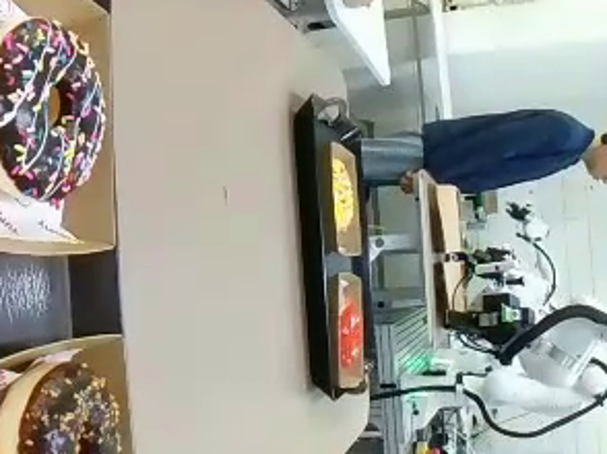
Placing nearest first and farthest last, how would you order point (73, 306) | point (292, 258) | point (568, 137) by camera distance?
point (73, 306) < point (292, 258) < point (568, 137)

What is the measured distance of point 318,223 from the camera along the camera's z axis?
890 mm

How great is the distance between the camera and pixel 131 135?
525mm

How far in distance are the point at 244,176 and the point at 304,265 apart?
0.676 feet

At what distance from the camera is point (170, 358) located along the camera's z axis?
555 mm

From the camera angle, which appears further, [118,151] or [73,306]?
[118,151]

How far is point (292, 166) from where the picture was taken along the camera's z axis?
90.7 centimetres

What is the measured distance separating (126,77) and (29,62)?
0.183 metres

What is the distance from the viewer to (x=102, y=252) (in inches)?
17.04

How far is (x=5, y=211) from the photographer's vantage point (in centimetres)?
34.9

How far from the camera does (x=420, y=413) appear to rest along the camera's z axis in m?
2.618

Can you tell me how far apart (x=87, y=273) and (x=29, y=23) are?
15.7cm

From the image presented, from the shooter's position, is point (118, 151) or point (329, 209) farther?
point (329, 209)

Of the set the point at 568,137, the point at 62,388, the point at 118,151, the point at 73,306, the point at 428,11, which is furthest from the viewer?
the point at 428,11

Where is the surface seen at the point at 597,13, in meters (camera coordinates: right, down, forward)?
(1.675, -1.237, 3.939)

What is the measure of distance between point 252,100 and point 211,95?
117mm

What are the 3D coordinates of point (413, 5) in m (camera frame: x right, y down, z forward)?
(0.587, -1.195, 3.867)

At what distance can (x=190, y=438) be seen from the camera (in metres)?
0.572

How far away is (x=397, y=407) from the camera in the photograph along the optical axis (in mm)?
2537

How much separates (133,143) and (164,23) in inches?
4.79

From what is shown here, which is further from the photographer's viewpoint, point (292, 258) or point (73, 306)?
point (292, 258)

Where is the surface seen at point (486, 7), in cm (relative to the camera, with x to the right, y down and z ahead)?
(104.5, -127.4, 409.8)

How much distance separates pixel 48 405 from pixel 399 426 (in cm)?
231.8
